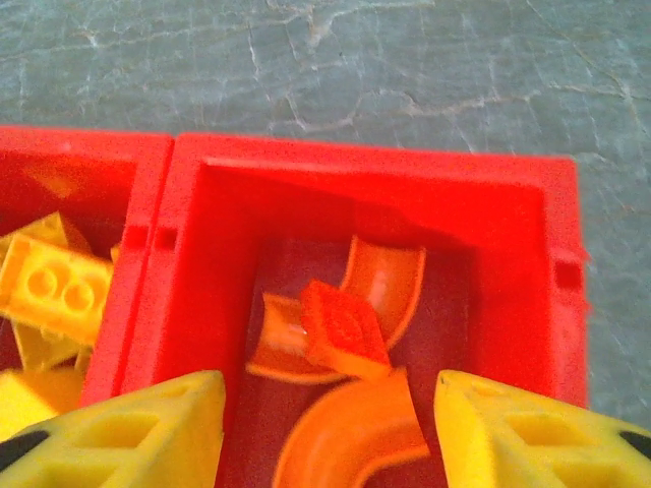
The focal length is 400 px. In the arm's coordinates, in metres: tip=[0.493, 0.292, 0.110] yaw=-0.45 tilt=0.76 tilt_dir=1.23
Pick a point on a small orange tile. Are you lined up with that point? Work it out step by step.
Small orange tile: at (345, 327)
Going straight down, the gripper lands at: (348, 380)
Offset right in the picture ≈ 0.001 m
Offset up in the picture ≈ 0.019 m
Picture right, in the arm's axes = (cos(yaw), sin(yaw)) = (cos(-0.45), sin(-0.45)) = (0.900, -0.435)
Picture up, in the arm's axes = (-sin(yaw), cos(yaw)) = (0.435, 0.900)
Move = offset right * picture right + offset up * picture up = 0.001 * (0.900, -0.435) + 0.019 * (0.435, 0.900) = (0.009, 0.017) m
Goal = tip + move = (0.493, 0.292) + (0.009, 0.017) = (0.502, 0.309) m
Distance to move = sqrt(0.009^2 + 0.017^2) = 0.019 m
Lined up (within 0.02 m)? 0.019 < 0.02, so yes
